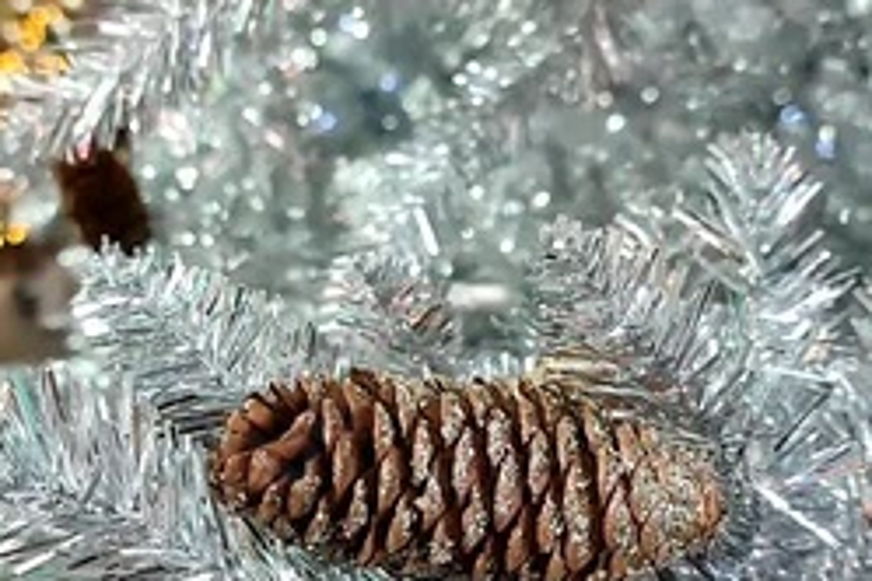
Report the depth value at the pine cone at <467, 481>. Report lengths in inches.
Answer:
19.7 inches
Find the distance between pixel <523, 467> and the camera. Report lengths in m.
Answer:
0.502 metres
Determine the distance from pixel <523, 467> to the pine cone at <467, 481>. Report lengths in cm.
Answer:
1.2 centimetres
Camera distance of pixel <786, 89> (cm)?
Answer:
70.0 centimetres
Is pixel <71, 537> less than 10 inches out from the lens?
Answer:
no
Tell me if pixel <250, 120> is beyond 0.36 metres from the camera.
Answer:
yes
